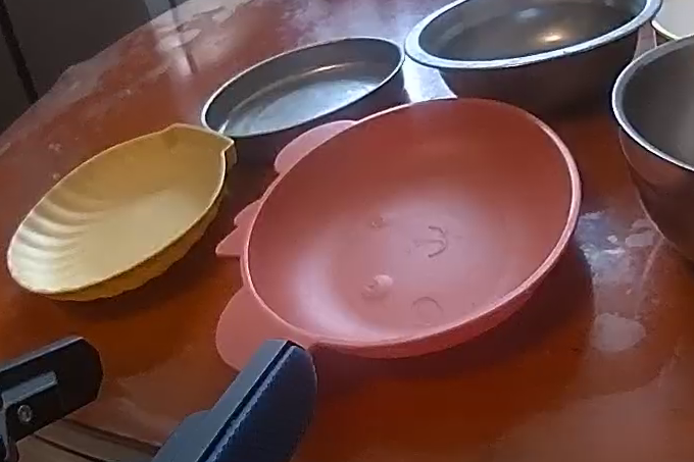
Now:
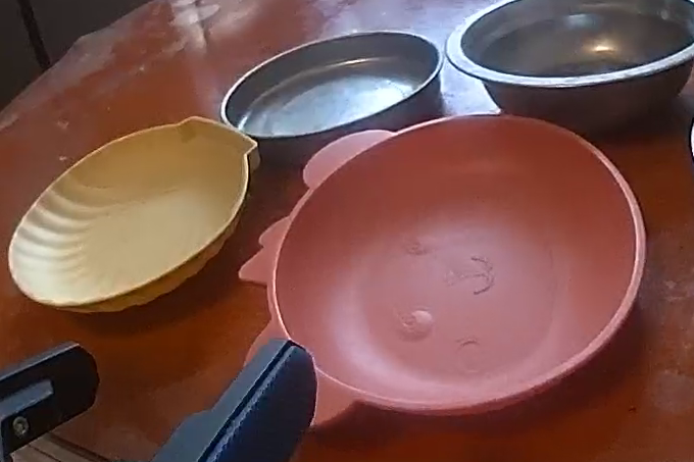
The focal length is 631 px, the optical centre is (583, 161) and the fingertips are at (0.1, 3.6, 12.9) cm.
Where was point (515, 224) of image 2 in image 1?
[469, 195]
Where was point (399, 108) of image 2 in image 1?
[363, 102]
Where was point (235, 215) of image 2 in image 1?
[213, 204]
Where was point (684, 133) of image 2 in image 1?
[609, 94]
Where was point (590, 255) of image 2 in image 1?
[537, 215]
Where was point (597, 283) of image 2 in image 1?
[542, 237]
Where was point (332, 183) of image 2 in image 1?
[300, 168]
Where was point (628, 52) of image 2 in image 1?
[575, 37]
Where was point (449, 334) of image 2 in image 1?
[407, 292]
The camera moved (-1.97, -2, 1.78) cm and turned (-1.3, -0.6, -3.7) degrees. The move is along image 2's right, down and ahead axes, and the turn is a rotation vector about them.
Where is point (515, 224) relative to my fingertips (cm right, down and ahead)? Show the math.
In image 1: (469, 195)
Lens distortion: small
Corrected for the turn = (469, 195) rotated by (1.3, 0.6, 3.7) degrees = (474, 173)
Disparity in y = 173 - 224 = -51 px
Pixels from centre = 173 - 161 = 12 px
Depth = (focal length * move down - pixels from centre * move ahead) / disparity = (631 * (-2) - 12 * 1.78) / (-51) = (-1262 - 21.36) / (-51) = -1283.36 / (-51) = 25.2 cm
Right of the camera = (x - centre x) * depth / focal length = (515 - 583) * 25.2 / 631 = -2.7 cm
Down from the camera = (y - centre y) * depth / focal length = (224 - 161) * 25.2 / 631 = 2.5 cm
Offset = (right, down, depth) - fingertips = (-2.7, 2.5, 25.2) - (0.1, 3.6, 12.9) = (-2.8, -1.1, 12.3) cm
If I closed now, would that point be between the fingertips? no
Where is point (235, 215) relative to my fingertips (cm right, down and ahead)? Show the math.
In image 1: (213, 204)
Lens distortion: too large to triangulate
Depth by eye ~ 23.3 cm
Right of the camera ~ -14.5 cm
Down from the camera ~ 2.2 cm
Offset = (right, down, depth) - fingertips = (-14.5, 2.2, 23.3) - (0.1, 3.6, 12.9) = (-14.6, -1.4, 10.4) cm
If I closed now, would that point be between the fingertips? no
